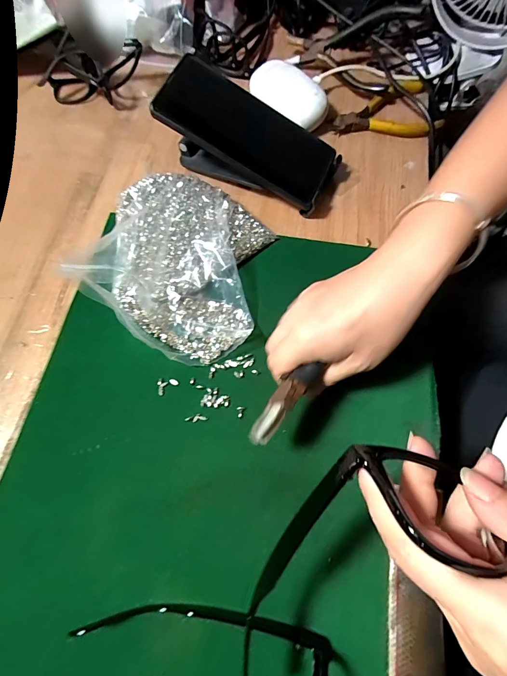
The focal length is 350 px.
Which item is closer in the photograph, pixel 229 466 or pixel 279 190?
pixel 229 466

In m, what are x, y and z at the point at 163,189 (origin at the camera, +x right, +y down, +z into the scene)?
(-0.081, -0.133, 0.316)

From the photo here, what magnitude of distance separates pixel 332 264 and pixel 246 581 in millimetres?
257

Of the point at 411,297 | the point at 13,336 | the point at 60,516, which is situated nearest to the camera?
the point at 411,297

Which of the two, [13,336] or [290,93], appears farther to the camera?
[290,93]

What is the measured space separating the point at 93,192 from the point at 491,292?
1.370 metres

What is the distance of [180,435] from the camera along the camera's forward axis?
27.0cm

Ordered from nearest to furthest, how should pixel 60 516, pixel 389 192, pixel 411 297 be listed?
pixel 411 297 → pixel 60 516 → pixel 389 192

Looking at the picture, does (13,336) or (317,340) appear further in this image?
(13,336)

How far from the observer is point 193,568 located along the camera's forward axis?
0.235 meters

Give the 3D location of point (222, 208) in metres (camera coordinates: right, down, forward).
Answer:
(-0.028, -0.118, 0.321)

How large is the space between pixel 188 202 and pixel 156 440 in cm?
20.5

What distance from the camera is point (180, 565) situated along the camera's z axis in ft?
0.774

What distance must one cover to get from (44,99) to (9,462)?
41.1 centimetres

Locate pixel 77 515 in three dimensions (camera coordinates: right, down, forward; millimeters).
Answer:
(-126, 127, 253)

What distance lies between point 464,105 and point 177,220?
403 mm

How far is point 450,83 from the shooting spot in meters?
0.414

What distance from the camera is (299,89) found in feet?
1.218

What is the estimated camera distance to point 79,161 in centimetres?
38.5

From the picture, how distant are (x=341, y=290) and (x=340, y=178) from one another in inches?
7.72

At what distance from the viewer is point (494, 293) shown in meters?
1.269

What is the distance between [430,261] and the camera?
8.17 inches

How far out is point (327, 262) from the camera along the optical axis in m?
0.326
